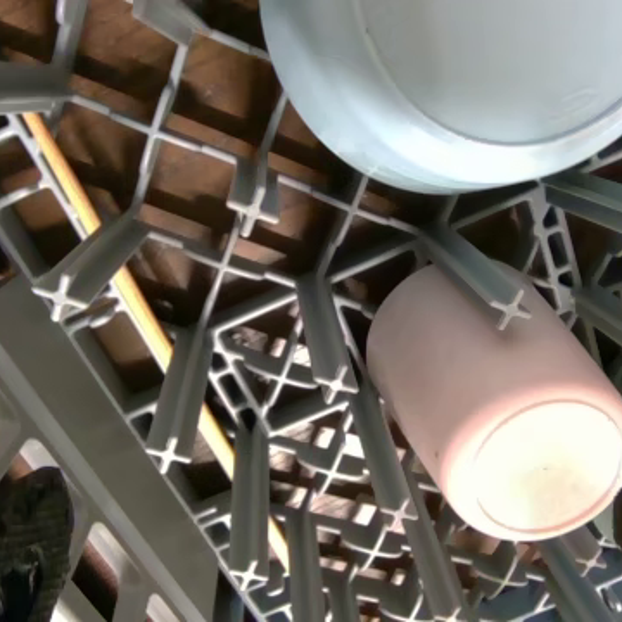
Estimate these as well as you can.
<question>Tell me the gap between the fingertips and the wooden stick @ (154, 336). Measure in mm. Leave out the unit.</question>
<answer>152</answer>
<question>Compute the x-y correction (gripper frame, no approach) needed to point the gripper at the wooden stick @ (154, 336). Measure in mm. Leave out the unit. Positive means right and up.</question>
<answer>(-74, -33)</answer>
